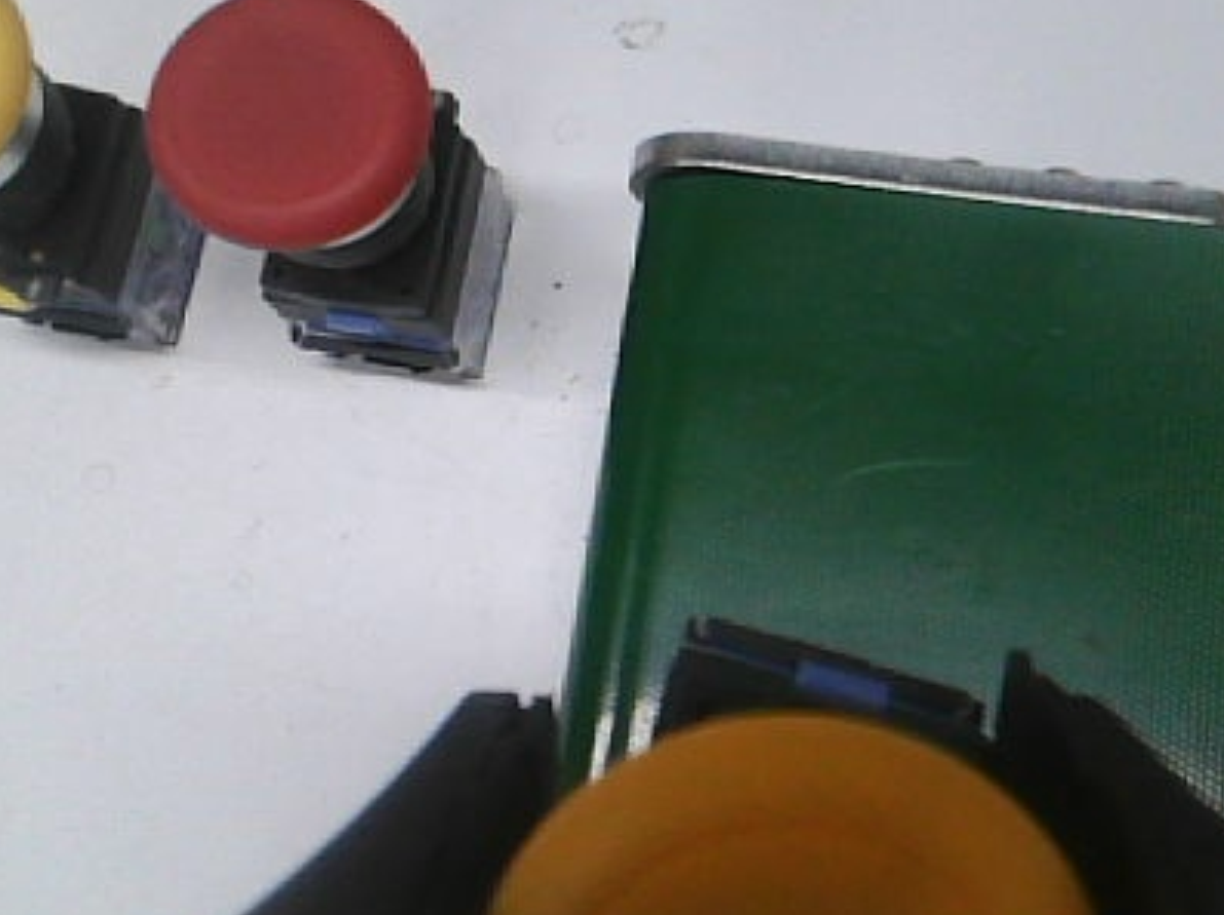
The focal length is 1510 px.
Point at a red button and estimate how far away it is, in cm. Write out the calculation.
Position in the image: (288, 106)
Edge pixels: (149, 117), (430, 117)
Span in the image = 430 - 149 = 281 px
Actual span ~ 3.8 cm
Distance from the camera = focal length * actual span / span in the image = 1510 * 3.8 / 281 = 20.4 cm
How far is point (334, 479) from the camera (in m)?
0.272
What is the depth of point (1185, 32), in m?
0.287
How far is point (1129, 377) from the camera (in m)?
0.199
